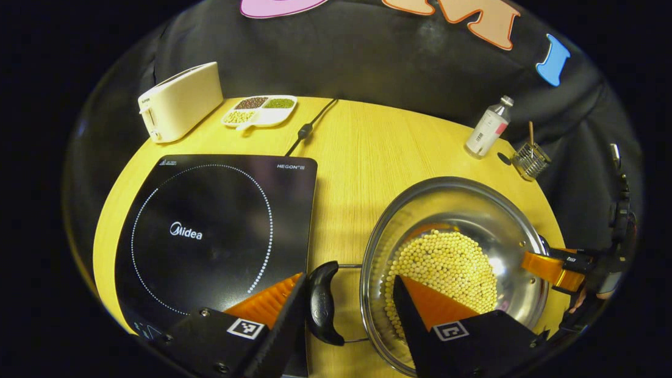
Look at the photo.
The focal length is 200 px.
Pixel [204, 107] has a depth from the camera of 34.8 cm.
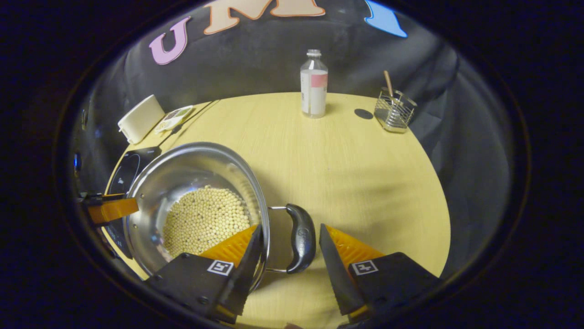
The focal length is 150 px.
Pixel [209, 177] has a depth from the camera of 22.5 cm.
